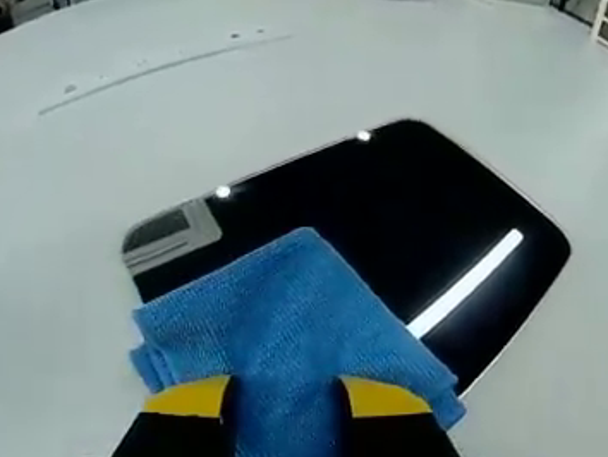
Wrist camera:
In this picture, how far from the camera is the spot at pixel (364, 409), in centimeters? ~8.8cm
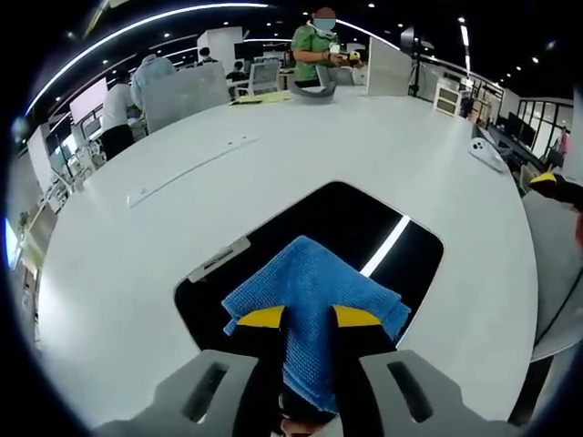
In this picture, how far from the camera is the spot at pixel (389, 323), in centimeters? ~10.7cm
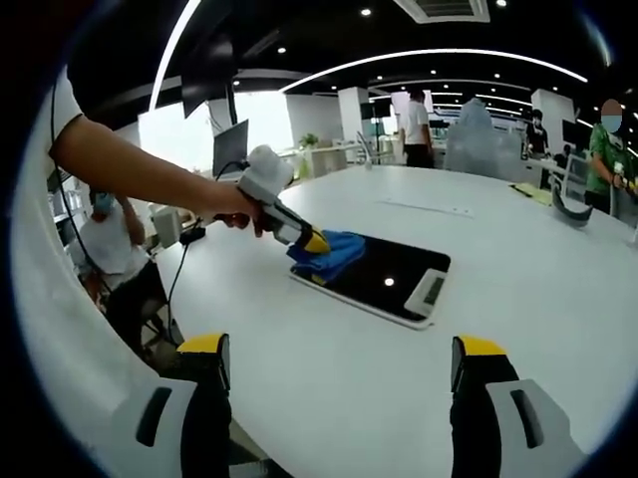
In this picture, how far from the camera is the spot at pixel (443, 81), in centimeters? ~345.8cm
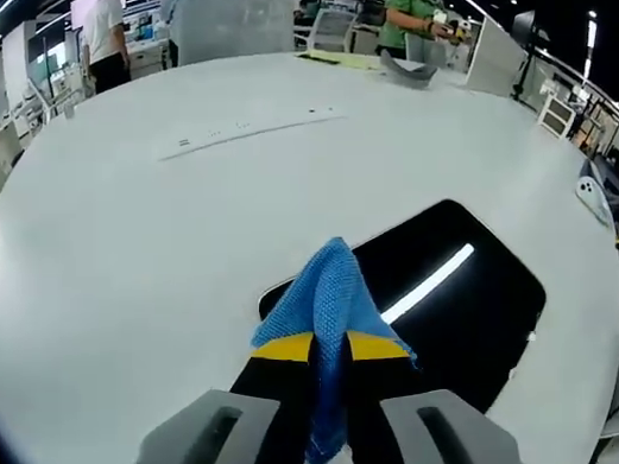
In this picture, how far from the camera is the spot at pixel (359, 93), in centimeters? ~45.6cm
